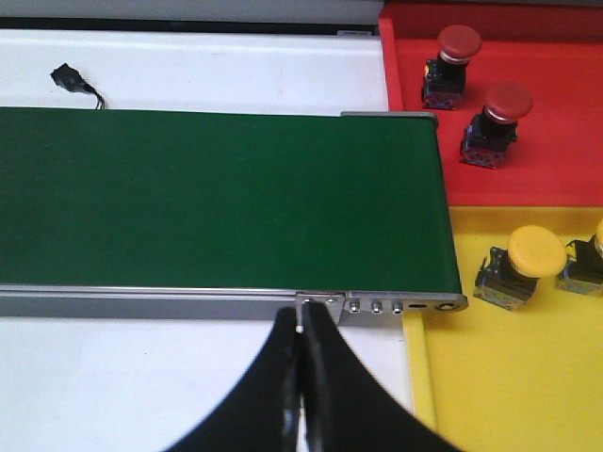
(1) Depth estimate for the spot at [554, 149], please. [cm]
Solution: ~43.9 cm
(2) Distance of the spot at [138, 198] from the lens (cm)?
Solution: ~33.3 cm
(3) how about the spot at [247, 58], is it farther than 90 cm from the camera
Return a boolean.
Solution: false
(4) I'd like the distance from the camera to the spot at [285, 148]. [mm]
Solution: ~353 mm
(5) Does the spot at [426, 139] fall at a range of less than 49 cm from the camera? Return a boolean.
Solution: true
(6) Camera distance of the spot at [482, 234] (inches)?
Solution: ~15.5 in
